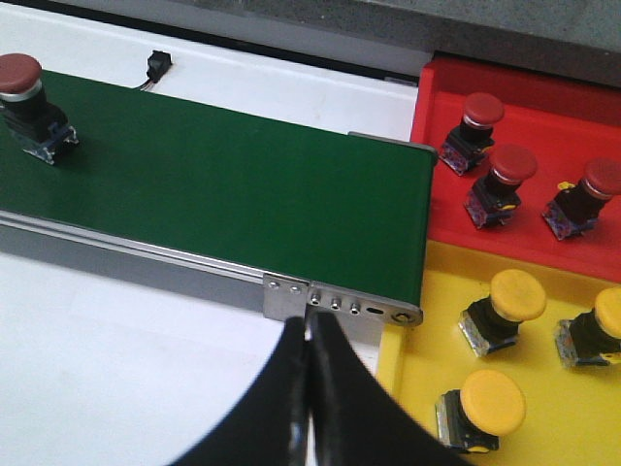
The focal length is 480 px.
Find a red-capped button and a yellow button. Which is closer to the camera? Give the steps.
Red-capped button: pixel (20, 70), depth ≈ 33.0 cm
Yellow button: pixel (492, 398), depth ≈ 28.3 cm
Compare the depths: 28.3 < 33.0
Closer to the camera: yellow button
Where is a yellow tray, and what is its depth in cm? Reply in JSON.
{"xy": [570, 427], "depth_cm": 34.7}
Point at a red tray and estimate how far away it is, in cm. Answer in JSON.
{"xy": [566, 120], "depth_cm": 54.0}
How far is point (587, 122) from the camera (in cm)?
53.9
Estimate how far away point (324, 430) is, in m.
0.078
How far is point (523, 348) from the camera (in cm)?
38.2
